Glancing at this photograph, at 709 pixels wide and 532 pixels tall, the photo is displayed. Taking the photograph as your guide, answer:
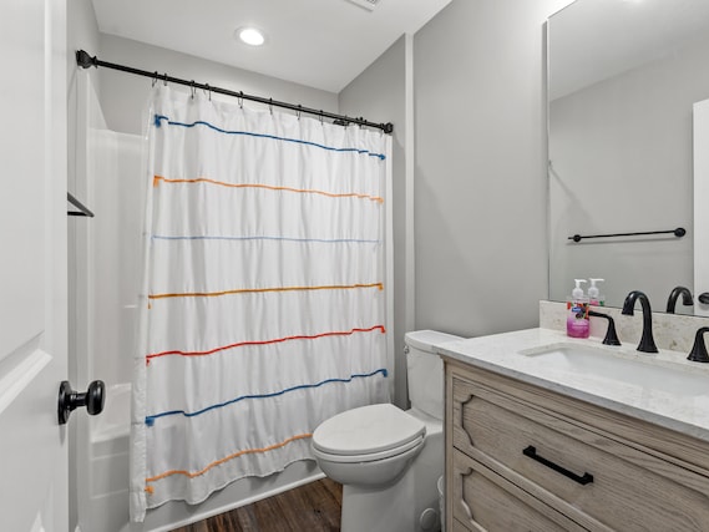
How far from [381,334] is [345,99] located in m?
1.78

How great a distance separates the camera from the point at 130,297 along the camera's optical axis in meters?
2.10

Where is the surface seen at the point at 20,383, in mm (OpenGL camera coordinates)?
(-364, -128, -399)

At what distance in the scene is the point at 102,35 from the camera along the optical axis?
206 centimetres

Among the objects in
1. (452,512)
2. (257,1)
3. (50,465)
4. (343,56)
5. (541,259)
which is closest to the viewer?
(50,465)

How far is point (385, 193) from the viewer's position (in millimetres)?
2181

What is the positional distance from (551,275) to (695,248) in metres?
0.45

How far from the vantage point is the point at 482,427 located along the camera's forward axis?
0.95 metres

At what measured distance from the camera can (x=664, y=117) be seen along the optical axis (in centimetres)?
106

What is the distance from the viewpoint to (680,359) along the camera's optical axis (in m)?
0.93

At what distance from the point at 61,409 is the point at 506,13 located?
6.51 feet

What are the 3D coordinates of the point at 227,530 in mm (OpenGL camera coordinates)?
(-563, -1177, -1602)

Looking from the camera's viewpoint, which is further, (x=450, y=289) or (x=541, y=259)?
(x=450, y=289)

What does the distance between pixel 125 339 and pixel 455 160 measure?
209cm

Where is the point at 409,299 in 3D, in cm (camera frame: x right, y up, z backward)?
(33, -20, -210)

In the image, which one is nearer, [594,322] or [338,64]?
[594,322]

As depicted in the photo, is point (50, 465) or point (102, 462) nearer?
point (50, 465)

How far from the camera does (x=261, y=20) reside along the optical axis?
1.95 meters

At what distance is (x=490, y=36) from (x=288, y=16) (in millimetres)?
1060

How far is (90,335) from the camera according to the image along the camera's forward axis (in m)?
1.62

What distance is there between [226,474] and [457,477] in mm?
1189

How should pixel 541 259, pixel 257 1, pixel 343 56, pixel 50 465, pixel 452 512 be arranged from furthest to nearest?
pixel 343 56
pixel 257 1
pixel 541 259
pixel 452 512
pixel 50 465

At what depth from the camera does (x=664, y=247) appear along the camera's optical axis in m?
1.06
